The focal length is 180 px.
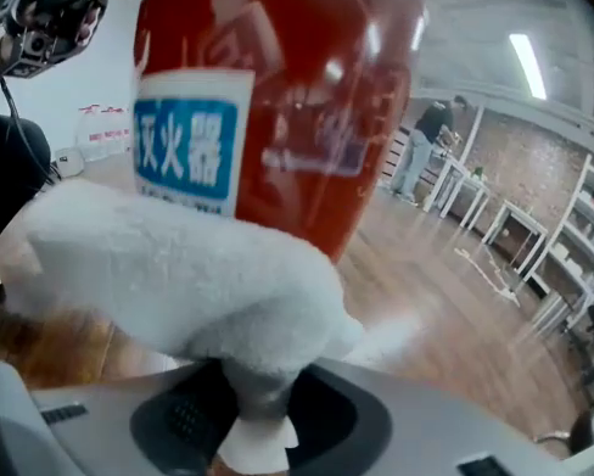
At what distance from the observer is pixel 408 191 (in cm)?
238.2

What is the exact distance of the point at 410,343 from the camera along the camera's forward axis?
15.04 inches

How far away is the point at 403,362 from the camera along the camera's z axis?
33.3 cm

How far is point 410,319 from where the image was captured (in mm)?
458

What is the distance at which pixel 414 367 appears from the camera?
32.6cm

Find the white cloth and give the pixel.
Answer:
[192, 281]

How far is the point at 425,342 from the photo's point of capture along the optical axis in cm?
39.4
